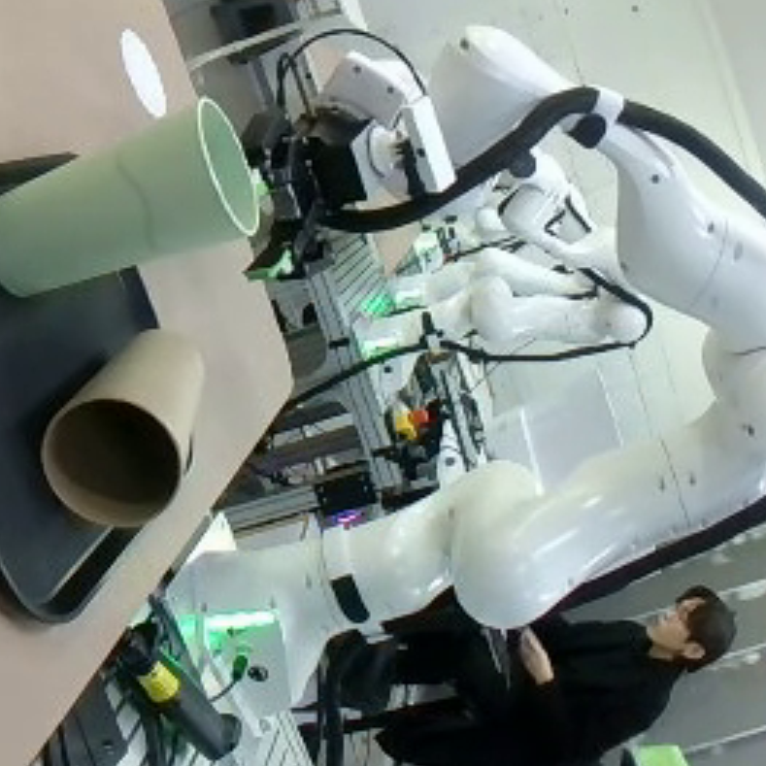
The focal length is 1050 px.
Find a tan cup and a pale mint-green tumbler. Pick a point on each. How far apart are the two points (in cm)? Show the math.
Tan cup: at (117, 444), depth ≈ 69.4 cm
Pale mint-green tumbler: at (170, 190), depth ≈ 58.3 cm
Offset in the image plane ≈ 15.4 cm
Depth offset = 69.4 - 58.3 = 11.1 cm
Distance = √(offset in the image plane² + depth offset²) = √(15.4² + 11.1²) = 19.0 cm
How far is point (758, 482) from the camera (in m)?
0.93
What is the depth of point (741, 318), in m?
0.89
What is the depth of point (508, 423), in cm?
285.6
